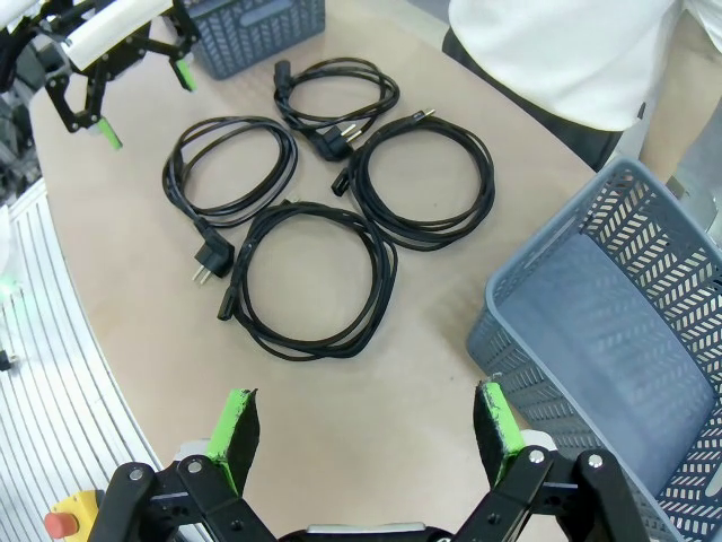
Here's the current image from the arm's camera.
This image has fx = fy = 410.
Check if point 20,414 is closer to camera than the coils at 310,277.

No

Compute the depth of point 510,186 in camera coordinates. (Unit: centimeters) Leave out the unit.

44.4

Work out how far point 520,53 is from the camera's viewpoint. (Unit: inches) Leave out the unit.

17.5

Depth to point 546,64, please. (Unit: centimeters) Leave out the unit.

43.0

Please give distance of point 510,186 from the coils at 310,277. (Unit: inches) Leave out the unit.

9.8

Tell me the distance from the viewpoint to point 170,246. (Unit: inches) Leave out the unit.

16.9

